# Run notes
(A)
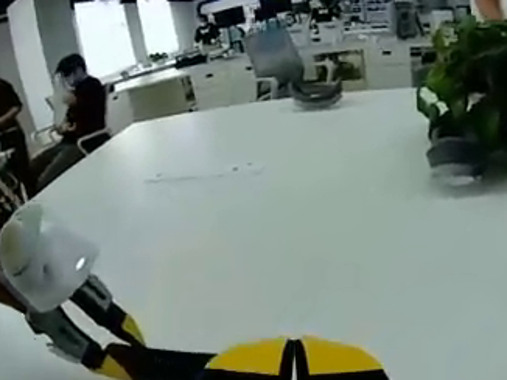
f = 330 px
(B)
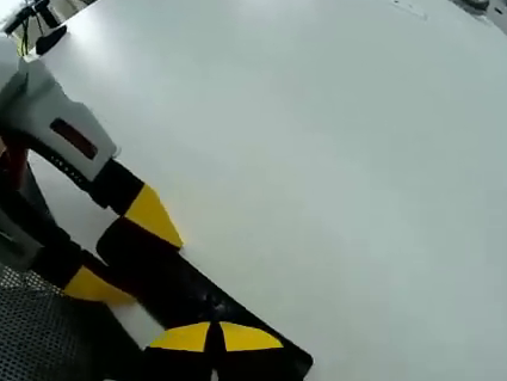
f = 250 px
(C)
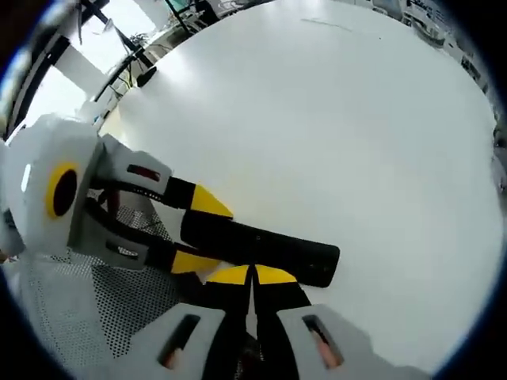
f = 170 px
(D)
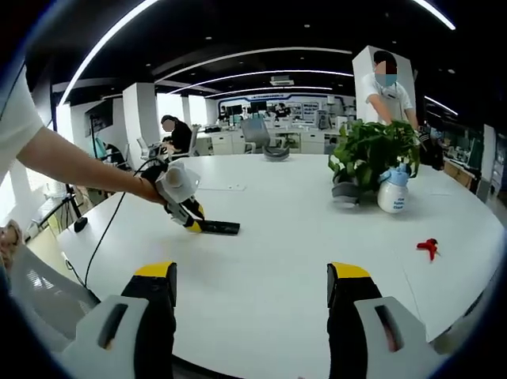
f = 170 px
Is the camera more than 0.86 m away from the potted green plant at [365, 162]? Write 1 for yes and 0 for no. 0
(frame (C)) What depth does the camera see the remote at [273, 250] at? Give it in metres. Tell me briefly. Around 0.130 m.
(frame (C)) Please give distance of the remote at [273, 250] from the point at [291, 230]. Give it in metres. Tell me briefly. Just about 0.026 m.
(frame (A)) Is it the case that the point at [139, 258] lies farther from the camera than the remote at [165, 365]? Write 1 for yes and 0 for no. 1
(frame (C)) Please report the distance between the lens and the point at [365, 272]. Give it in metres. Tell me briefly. Roughly 0.111 m.
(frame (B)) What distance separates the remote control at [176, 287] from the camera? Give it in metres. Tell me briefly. Approximately 0.128 m.
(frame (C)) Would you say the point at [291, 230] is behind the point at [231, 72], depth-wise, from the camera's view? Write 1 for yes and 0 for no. 0
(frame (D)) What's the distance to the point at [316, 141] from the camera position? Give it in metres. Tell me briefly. Estimated at 2.436 m.
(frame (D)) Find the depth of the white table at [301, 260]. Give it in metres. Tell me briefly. Close to 0.309 m.
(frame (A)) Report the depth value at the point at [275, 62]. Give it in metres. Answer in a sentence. It's roughly 2.272 m from the lens.
